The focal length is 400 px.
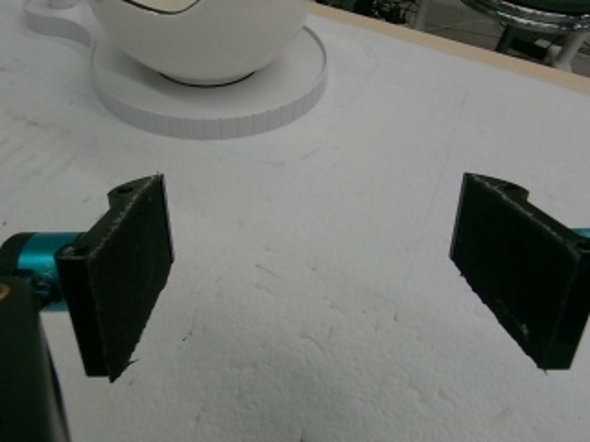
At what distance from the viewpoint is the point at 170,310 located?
16.7 cm

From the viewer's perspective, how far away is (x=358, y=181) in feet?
0.748

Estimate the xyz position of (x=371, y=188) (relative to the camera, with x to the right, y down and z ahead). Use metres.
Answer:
(0.042, -0.018, 0.225)

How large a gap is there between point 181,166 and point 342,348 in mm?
132

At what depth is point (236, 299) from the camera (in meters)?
0.173

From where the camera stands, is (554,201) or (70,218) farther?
(554,201)

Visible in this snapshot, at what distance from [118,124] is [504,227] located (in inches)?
8.88

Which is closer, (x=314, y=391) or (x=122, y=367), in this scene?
(x=122, y=367)

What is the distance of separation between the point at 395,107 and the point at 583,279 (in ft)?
0.740

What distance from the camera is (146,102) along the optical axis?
0.239m

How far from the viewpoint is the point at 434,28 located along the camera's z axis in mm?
1879

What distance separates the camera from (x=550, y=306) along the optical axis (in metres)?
0.079

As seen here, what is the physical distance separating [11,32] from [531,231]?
38.3 cm

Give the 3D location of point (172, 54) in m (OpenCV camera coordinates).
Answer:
(-0.067, -0.091, 0.215)

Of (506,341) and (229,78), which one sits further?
(229,78)

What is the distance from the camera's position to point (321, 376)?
0.155 meters

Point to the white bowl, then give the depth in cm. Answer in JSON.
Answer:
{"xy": [200, 35], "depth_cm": 20.4}

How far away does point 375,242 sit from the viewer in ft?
0.658
